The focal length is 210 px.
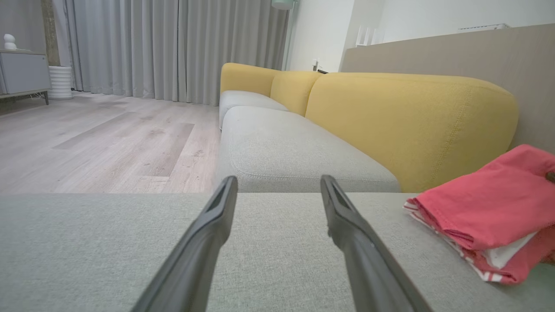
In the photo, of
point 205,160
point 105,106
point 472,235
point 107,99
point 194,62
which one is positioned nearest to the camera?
point 472,235

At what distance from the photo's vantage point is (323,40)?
2.041m

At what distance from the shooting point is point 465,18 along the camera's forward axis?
41.93 inches

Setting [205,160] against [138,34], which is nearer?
[205,160]

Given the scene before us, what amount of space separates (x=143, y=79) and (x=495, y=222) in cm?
375.6

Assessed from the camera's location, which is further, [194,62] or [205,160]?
[194,62]

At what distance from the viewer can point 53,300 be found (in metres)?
0.155

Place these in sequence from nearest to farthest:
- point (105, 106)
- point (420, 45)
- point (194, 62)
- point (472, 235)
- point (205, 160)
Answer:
point (472, 235) < point (420, 45) < point (205, 160) < point (105, 106) < point (194, 62)

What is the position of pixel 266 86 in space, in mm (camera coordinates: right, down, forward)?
(-127, -972, 2627)

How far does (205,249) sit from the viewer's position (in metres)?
0.067

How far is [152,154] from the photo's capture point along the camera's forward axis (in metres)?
1.325

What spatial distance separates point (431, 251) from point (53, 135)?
6.681 feet

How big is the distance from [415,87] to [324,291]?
803mm

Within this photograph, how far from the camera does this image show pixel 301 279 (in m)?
0.209

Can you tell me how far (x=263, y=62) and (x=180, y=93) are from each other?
1.377 metres

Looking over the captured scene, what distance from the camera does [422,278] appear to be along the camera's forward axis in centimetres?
23.0

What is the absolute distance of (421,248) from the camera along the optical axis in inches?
10.98

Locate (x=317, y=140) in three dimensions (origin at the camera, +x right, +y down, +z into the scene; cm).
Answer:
(15.4, -9.5, 80.9)

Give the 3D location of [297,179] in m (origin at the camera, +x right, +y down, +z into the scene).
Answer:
(0.054, 0.037, 0.561)

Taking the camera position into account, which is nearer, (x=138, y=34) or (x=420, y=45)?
(x=420, y=45)

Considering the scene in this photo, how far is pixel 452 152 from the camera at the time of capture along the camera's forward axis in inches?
24.53

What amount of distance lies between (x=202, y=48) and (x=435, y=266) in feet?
11.748

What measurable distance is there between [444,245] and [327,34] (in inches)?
85.44
